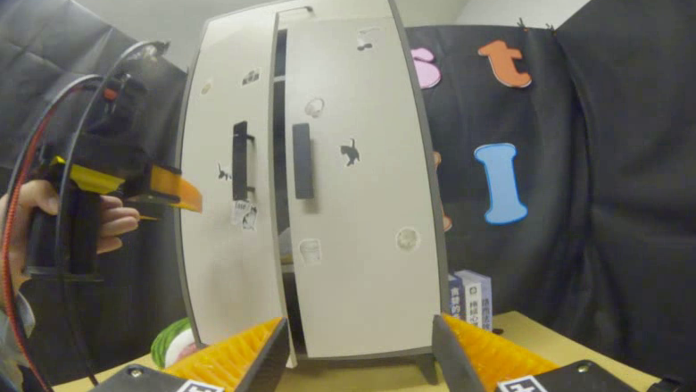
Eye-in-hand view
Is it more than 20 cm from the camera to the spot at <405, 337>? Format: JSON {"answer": true}
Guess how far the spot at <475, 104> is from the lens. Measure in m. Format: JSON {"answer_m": 0.847}
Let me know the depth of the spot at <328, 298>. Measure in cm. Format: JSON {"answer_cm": 38.4}
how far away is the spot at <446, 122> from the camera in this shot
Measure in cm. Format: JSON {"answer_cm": 87.2}
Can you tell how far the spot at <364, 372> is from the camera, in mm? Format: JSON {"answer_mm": 441}
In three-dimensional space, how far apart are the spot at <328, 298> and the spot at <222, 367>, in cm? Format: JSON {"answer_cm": 32.2}
